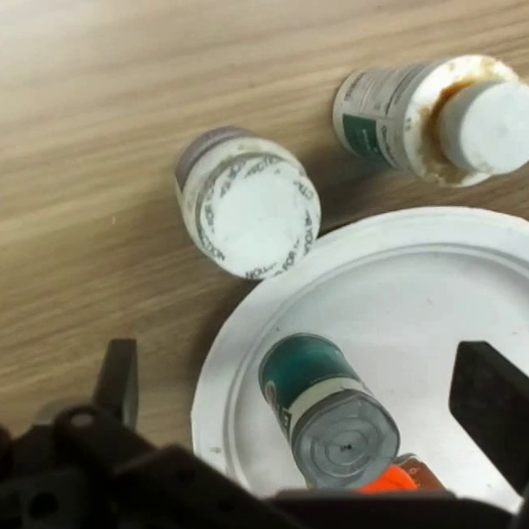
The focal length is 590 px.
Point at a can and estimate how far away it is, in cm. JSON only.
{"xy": [338, 427], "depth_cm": 23.7}
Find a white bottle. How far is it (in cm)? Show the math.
Location: (445, 117)
Endpoints: (432, 63), (451, 186)
Span in pixels = √((451 - 432)² + (186 - 63)²) = 124 px
Real span ≈ 4.0 cm
Distance = focal length × real span / span in pixels = 590 × 4.0 / 124 = 19.0 cm
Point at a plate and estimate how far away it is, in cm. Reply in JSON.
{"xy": [424, 278], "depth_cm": 28.6}
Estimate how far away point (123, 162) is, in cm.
26.3
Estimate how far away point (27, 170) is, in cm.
26.1
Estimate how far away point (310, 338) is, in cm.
29.0
